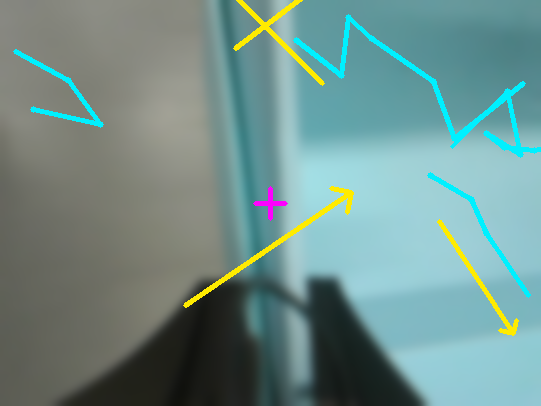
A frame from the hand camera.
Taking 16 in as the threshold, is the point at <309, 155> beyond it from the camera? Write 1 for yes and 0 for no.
0
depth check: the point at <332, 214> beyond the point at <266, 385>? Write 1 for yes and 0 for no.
1
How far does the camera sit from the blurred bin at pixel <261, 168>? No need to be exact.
4 in
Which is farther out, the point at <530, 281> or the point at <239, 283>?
the point at <530, 281>
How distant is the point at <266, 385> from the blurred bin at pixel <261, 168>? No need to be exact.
2 in
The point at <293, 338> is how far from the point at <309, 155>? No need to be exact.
6 in
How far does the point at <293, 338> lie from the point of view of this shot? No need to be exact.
3 in
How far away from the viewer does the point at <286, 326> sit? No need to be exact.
3 in
